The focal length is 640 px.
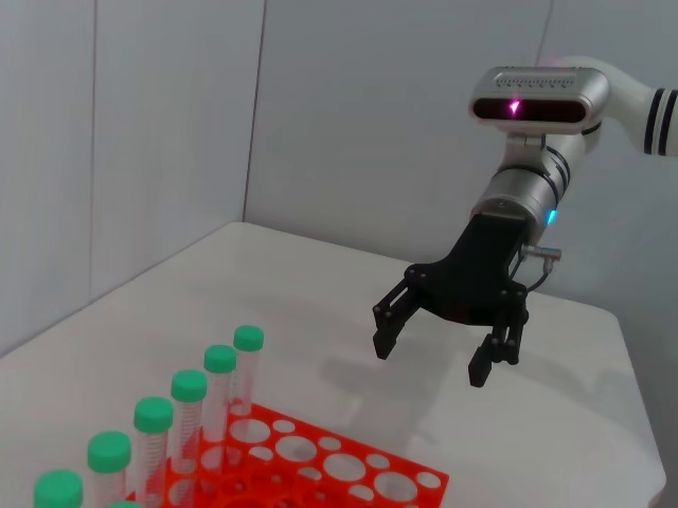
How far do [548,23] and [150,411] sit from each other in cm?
72.5

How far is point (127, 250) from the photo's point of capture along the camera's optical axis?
0.74 m

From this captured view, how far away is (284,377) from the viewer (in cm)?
61.6

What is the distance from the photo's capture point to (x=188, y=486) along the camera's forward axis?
1.310ft

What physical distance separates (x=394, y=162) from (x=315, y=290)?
247 millimetres

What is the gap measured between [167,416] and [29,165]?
0.31 metres

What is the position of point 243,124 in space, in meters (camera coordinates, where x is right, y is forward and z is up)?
(-0.131, 0.951, 0.196)

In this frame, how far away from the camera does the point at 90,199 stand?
646 mm

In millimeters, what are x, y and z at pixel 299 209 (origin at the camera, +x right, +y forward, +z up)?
(-51, 1008, 75)

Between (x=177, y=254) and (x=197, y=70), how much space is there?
9.33 inches

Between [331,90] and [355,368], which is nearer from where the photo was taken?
[355,368]

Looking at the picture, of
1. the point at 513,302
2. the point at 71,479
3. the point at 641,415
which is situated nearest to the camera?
the point at 71,479

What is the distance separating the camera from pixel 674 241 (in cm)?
88.3

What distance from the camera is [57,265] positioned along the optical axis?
623 millimetres

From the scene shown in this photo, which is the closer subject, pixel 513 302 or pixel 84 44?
pixel 513 302

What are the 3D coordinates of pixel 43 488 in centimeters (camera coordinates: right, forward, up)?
(-12.6, 28.6, -10.2)

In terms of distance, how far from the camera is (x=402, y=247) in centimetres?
98.0

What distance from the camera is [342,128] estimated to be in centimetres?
94.9

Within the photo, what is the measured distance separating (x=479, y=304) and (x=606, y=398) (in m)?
0.32

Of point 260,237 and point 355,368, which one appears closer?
point 355,368

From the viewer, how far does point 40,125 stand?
554 mm

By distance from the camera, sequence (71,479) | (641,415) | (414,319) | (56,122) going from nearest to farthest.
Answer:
1. (71,479)
2. (56,122)
3. (641,415)
4. (414,319)

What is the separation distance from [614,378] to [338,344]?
314 mm
